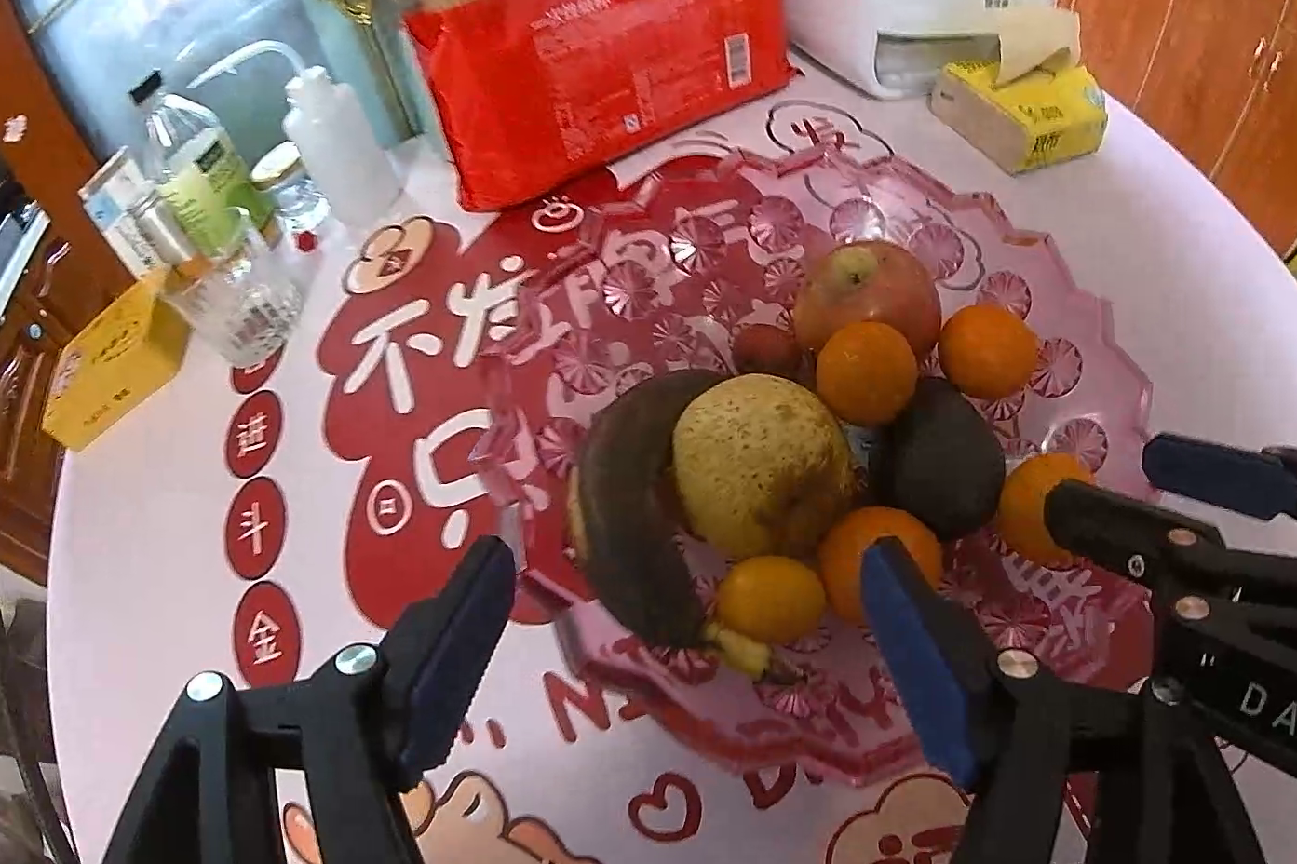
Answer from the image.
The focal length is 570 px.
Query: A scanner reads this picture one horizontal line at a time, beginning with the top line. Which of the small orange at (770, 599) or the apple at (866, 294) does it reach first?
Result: the apple
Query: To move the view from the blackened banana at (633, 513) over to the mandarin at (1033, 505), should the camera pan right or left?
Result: right
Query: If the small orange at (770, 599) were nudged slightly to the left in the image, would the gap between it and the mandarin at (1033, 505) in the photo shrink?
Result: no
